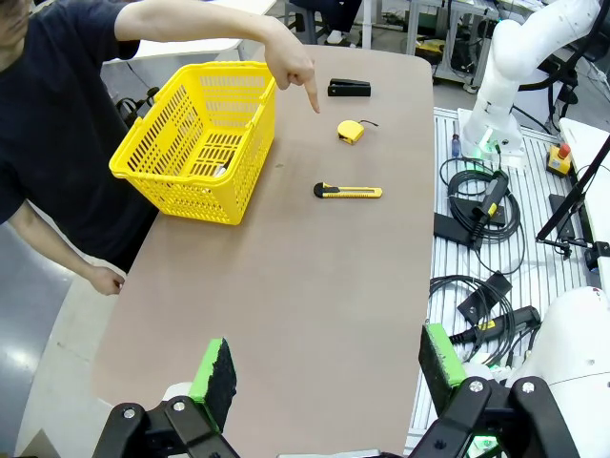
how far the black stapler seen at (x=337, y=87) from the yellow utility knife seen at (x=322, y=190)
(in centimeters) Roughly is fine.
That's roughly 35 cm.
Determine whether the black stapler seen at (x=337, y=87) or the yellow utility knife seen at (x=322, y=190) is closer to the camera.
The yellow utility knife sits closer.
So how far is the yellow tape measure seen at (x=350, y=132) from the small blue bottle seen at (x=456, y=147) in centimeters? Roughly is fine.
roughly 39 cm
